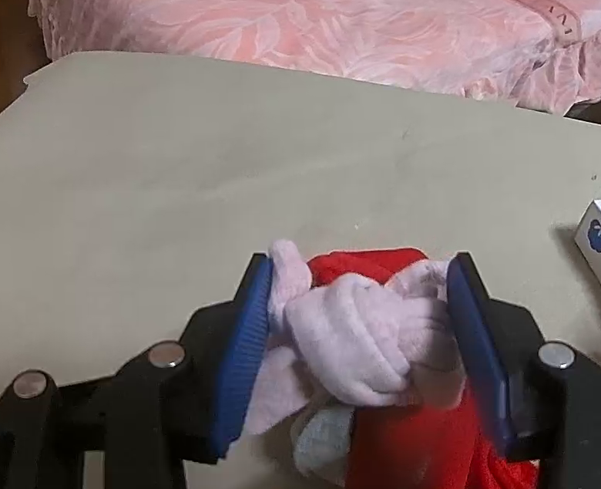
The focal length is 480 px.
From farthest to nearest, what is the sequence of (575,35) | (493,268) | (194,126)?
(575,35) → (194,126) → (493,268)

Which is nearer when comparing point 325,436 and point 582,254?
point 325,436

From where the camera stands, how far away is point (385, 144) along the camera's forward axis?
0.940 ft

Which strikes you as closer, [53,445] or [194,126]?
[53,445]

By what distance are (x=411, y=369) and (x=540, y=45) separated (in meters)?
0.763

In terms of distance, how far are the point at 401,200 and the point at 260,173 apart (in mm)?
79

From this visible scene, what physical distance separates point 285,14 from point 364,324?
516mm

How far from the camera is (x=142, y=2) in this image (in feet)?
1.847

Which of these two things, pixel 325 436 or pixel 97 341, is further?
pixel 97 341

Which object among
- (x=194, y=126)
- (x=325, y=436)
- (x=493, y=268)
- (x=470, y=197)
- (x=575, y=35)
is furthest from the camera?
(x=575, y=35)

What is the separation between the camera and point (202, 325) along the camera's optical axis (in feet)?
0.309

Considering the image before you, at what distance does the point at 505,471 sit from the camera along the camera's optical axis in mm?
144

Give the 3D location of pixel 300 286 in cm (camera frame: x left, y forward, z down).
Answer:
(0.0, 12.3, 1.1)

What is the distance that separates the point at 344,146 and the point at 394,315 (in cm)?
19.1

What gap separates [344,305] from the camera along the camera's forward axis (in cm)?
10.8

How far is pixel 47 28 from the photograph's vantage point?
1078mm

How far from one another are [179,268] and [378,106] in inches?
7.27

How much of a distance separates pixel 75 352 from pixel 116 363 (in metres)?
0.019

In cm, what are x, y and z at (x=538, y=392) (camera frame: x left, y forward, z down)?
(-3.8, 7.0, 2.7)

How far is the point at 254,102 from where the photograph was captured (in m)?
0.310

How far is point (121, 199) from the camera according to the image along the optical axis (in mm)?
241

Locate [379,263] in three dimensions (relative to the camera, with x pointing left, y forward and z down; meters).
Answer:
(-0.028, 0.167, 0.007)

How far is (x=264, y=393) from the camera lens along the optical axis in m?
0.127
